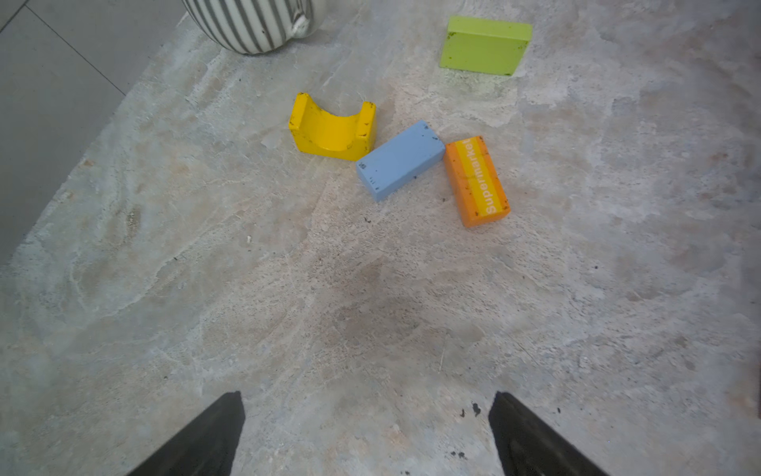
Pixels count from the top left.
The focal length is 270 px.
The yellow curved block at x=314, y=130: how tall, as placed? 1.1 inches
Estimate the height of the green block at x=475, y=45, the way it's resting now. 1.2 inches
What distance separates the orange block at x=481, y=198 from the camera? 7.2 inches
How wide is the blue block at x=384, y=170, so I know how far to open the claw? 1.2 inches
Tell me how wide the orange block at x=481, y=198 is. 1.2 inches
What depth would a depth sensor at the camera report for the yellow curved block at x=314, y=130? 7.9 inches
